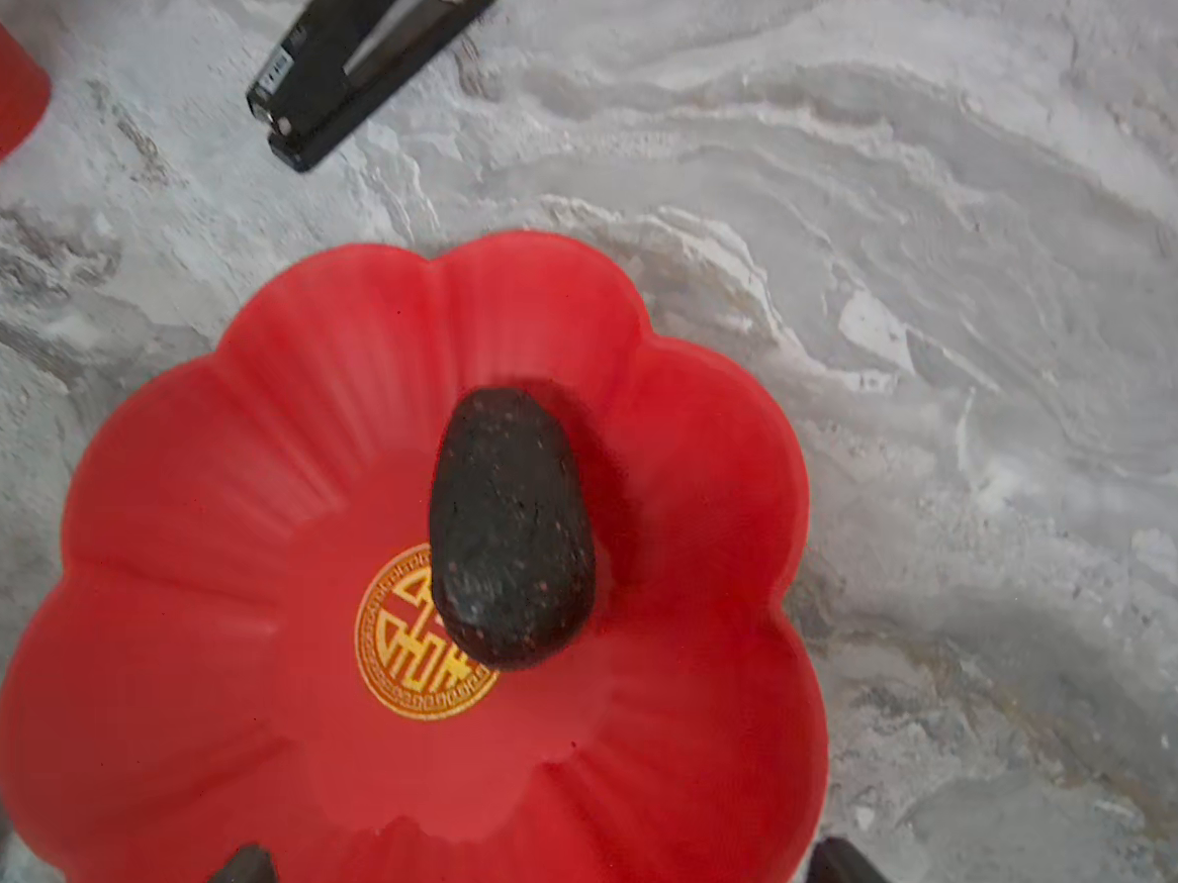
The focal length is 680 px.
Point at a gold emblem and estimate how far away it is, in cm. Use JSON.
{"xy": [421, 675], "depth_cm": 24.2}
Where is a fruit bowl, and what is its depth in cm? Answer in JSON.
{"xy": [529, 830], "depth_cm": 21.3}
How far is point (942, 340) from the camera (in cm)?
25.1
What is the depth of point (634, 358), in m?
0.223
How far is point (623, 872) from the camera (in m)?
0.184
